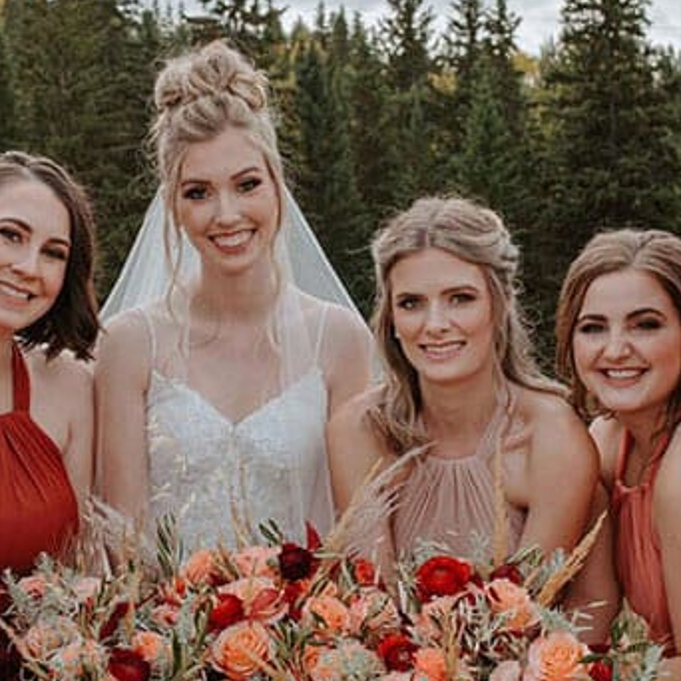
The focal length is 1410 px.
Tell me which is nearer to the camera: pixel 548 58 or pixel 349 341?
pixel 349 341

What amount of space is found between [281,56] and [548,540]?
62.3 m

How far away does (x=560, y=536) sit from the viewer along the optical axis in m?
4.73

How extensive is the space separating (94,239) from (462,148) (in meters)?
61.9

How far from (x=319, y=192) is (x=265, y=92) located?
60.2m

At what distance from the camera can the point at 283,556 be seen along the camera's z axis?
418 centimetres

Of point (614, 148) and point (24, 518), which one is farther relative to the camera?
point (614, 148)

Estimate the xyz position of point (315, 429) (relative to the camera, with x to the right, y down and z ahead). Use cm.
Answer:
(-10, 34, 541)

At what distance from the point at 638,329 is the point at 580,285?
24cm

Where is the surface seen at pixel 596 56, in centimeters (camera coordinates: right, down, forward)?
(1079, -1198, 6011)

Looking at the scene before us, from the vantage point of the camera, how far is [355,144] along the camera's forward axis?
76978mm

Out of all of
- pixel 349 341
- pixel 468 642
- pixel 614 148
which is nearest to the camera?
pixel 468 642

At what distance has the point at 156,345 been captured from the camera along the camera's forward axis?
18.0ft

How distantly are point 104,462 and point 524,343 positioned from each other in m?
1.61

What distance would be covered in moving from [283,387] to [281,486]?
1.31ft

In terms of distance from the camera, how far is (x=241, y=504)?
5.19 m

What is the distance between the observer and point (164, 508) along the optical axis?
5288 mm

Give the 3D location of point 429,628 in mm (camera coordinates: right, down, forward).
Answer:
(244, 793, 3895)

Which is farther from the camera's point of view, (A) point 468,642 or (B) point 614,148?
(B) point 614,148

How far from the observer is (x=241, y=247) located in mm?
5385

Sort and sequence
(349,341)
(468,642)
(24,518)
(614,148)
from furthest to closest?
1. (614,148)
2. (349,341)
3. (24,518)
4. (468,642)

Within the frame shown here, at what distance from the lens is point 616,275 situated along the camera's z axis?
15.3 feet

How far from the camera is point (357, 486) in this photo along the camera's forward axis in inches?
200
